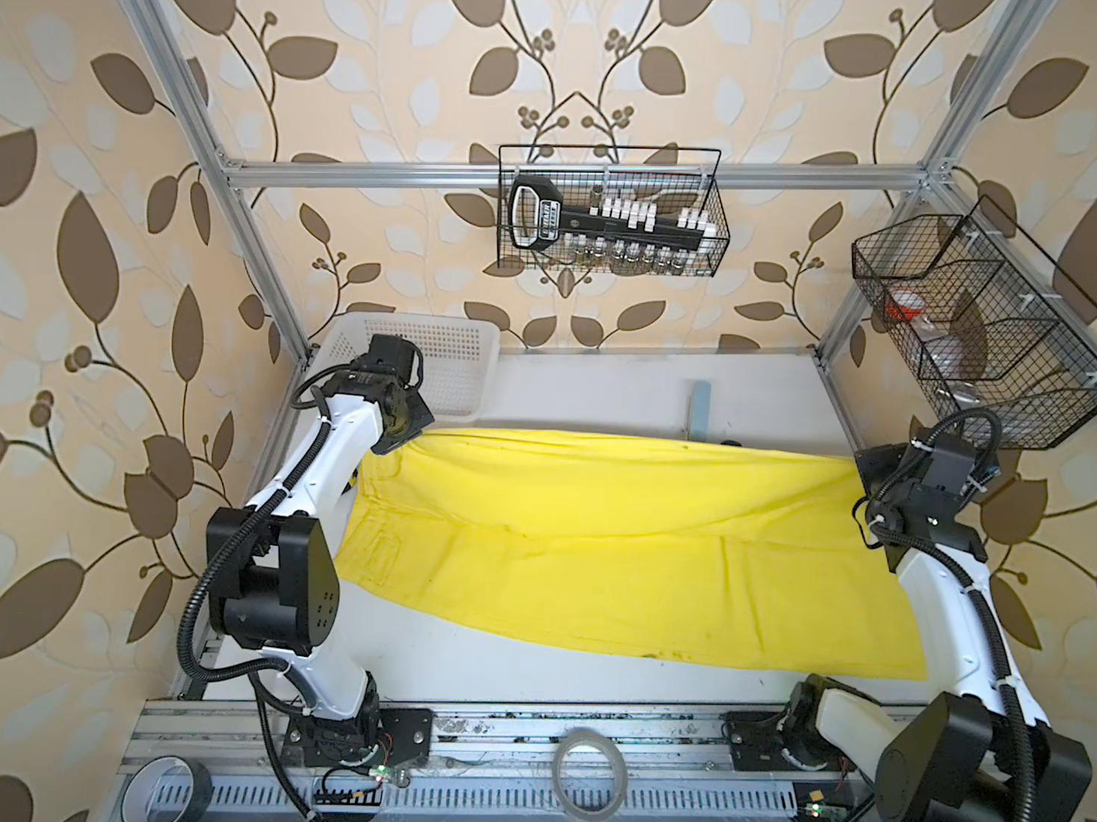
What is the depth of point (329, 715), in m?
0.633
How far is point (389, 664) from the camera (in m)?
0.868
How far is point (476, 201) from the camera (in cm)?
98.6
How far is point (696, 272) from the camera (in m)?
0.908
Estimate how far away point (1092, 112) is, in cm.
69.9
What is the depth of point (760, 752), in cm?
73.9
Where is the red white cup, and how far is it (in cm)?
(906, 304), 82.3 cm
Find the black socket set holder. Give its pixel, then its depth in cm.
(539, 214), 86.2 cm
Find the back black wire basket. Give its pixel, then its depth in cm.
(651, 209), 82.9 cm
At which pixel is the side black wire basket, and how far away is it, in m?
(1006, 352), 0.746 m
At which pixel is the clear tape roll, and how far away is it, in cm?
(584, 735), 78.0 cm
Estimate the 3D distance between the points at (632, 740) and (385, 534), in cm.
49.7
